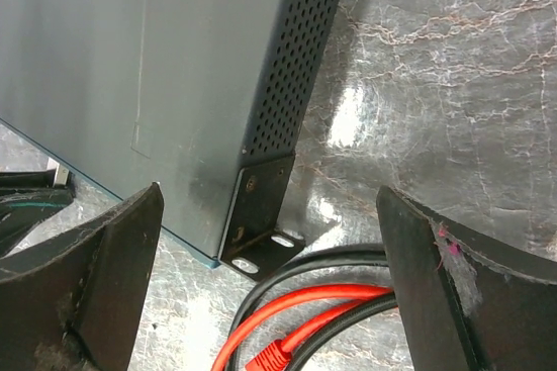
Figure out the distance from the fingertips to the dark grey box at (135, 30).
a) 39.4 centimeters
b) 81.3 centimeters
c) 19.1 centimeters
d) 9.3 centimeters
d)
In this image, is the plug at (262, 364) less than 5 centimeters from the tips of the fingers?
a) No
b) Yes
a)
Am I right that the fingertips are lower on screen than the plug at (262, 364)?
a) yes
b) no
b)
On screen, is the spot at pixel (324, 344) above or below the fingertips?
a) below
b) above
a)
